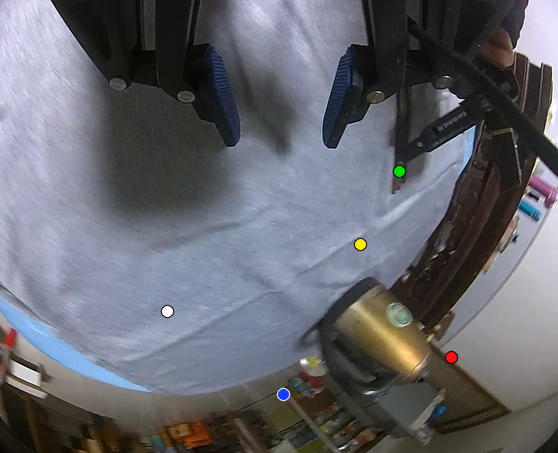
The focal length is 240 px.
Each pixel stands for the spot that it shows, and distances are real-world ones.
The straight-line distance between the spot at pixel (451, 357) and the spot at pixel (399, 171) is 258 cm.
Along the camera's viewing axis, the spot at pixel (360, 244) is 32 cm out.
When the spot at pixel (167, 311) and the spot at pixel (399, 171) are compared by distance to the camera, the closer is the spot at pixel (167, 311).
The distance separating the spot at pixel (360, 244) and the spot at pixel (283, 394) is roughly 455 cm.
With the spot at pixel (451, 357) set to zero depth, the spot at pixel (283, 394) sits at 195 cm.
